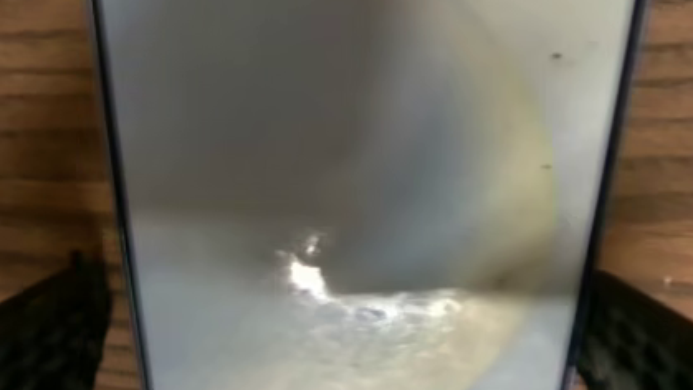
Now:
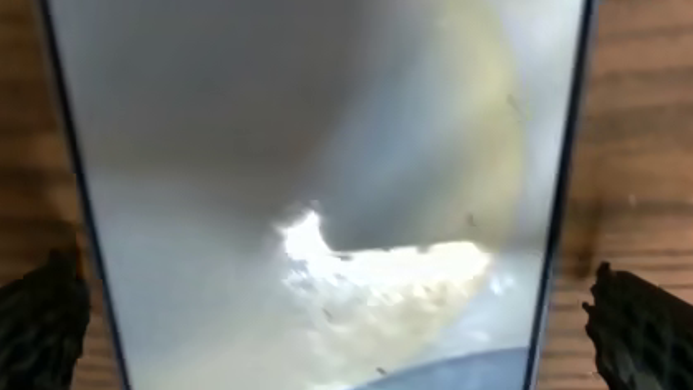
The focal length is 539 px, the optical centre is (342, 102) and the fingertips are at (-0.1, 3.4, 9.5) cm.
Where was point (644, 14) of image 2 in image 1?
[687, 102]
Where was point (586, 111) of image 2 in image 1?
[621, 186]
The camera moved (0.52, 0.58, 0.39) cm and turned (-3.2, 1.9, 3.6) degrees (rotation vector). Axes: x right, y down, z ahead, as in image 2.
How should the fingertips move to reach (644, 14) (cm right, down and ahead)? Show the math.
In image 1: (687, 102)
Lens distortion: small
With the camera's turn undone = (687, 102) rotated by (3.2, -1.9, -3.6) degrees = (662, 51)
Parallax in y = 51 - 14 = 37 px
Pixels from centre = 51 - 102 = -51 px
Depth = (focal length * move down - pixels from centre * move ahead) / parallax = (539 * 0.58 - (-51) * 0.39) / 37 = (312.62 - (-19.89)) / 37 = 332.51 / 37 = 9.0 cm
Right of the camera = (x - centre x) * depth / focal length = (644 - 342) * 9.0 / 539 = 5.0 cm
Down from the camera = (y - centre y) * depth / focal length = (14 - 102) * 9.0 / 539 = -1.5 cm
From the fingertips = (right, down, depth) - fingertips = (5.0, -1.5, 9.0) - (-0.1, 3.4, 9.5) = (5.1, -4.9, -0.5) cm
Would the fingertips close on that exact spot? no
